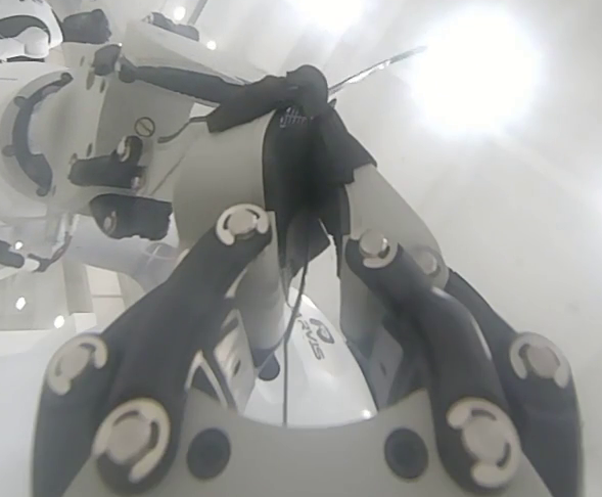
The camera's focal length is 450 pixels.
(1) What is the depth value of pixel (378, 119)? Report lengths in cm.
Solution: 322.9
(2) How far is pixel (378, 119) away from pixel (596, 113)? Report lengths in cm.
Solution: 143.6
(3) pixel (134, 72) vs pixel (538, 115), which is further away
Solution: pixel (538, 115)
(4) what depth is pixel (465, 332) at
Report lengths in cm.
Solution: 8.5
(5) Give the depth of pixel (206, 316) relative to the camera. Report lengths in cm.
Solution: 8.9
(6) Is pixel (109, 120) at a shallower depth than pixel (596, 113)? Write 1 for yes and 0 for no.
Solution: 1
(7) How far is pixel (206, 316) to pixel (465, 332)? Report lengths in cm.
Solution: 4.6
